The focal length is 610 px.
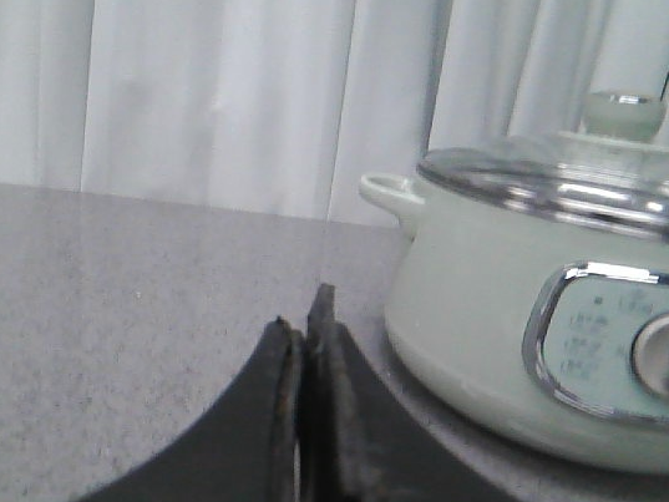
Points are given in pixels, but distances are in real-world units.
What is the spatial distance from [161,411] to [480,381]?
17.3cm

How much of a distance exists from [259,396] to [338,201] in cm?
71.6

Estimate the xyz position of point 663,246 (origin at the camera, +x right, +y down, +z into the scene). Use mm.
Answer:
(152, -3, 291)

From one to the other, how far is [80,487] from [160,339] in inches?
5.96

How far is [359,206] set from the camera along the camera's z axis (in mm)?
804

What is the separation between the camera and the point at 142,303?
0.468m

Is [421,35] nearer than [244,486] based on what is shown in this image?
No

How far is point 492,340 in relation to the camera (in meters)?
0.331

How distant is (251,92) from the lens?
75.1 cm

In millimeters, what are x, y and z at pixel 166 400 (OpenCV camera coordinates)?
(-94, 84, 344)

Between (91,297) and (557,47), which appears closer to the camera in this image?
(91,297)

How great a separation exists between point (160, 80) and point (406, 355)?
511 millimetres

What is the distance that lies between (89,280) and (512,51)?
0.565 metres

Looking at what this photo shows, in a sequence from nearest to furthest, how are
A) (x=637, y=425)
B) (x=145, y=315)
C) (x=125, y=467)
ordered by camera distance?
(x=125, y=467) < (x=637, y=425) < (x=145, y=315)

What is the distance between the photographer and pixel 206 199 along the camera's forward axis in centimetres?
79.5

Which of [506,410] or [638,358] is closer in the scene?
[638,358]

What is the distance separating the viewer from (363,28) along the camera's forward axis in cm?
72.4

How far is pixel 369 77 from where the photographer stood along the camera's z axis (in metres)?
0.746

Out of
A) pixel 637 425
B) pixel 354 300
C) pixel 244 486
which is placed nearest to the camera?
pixel 244 486

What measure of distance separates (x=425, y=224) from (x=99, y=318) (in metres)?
0.240

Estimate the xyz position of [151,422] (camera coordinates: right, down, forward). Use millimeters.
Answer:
(-96, 90, 322)

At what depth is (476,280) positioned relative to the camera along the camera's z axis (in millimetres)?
334

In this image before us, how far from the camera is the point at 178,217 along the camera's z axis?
28.79 inches
